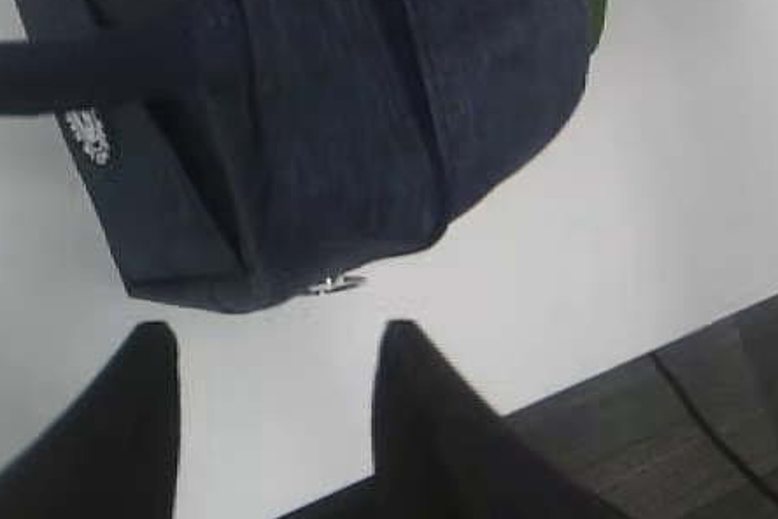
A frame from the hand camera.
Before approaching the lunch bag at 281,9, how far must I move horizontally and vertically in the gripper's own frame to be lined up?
It's 0.1 cm to the right and 3.8 cm up.
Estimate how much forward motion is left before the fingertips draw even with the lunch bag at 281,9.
9.1 cm along the approach axis.
